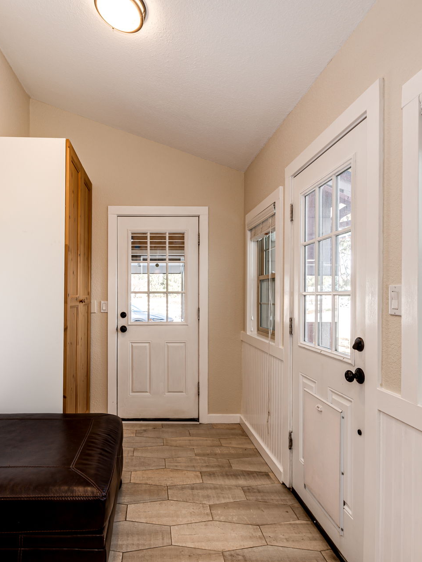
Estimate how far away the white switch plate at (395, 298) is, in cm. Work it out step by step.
Endpoints: (395, 285), (394, 315)
Real span ≈ 10.6 cm
Span in the image = √((395 - 394)² + (315 - 285)²) = 30 px
Focal length ≈ 410 px
Depth = focal length · real span / span in the image = 410 · 10.6 / 30 = 144.9 cm
